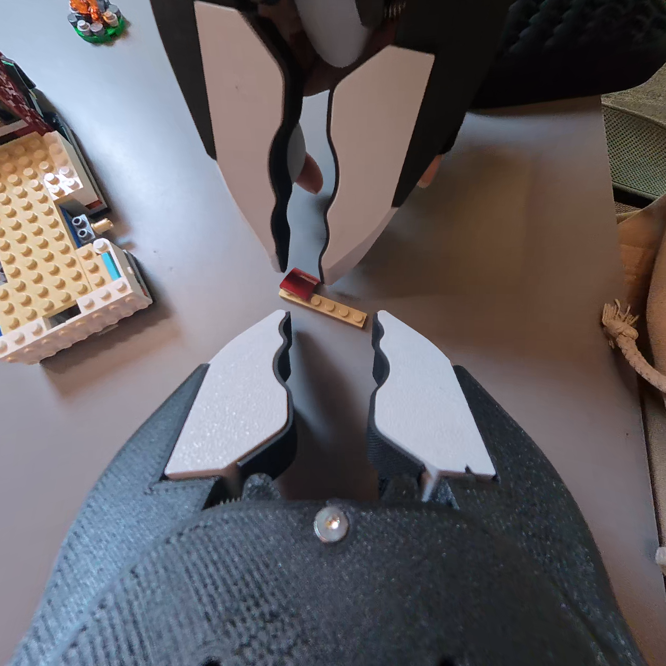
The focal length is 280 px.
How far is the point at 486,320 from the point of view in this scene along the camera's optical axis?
0.154 metres

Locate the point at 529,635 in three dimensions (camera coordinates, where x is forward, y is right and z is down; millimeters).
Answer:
(39, 27, 42)

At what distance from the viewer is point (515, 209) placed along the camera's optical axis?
0.555 feet

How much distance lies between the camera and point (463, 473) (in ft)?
0.204

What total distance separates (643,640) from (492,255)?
19.0 centimetres

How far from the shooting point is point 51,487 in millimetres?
131

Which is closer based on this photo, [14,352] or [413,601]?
[413,601]

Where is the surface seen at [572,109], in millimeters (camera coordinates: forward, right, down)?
(186, 159, -149)

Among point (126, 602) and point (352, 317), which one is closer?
point (126, 602)

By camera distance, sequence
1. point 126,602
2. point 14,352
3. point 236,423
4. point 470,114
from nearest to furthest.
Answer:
1. point 126,602
2. point 236,423
3. point 14,352
4. point 470,114

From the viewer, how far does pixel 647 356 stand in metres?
0.147

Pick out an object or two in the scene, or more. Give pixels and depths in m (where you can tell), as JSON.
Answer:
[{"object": "rope", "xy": [626, 338]}, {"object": "grey table", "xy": [486, 288], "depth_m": 0.158}, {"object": "thin tan studded plate", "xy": [339, 312], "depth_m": 0.149}, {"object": "small campfire model", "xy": [96, 18], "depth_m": 0.182}]

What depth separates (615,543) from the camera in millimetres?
131

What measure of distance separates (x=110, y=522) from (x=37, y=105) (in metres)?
0.228

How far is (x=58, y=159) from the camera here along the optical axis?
14.5 centimetres

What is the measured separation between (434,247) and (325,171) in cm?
8.1

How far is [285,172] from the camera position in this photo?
0.116 m
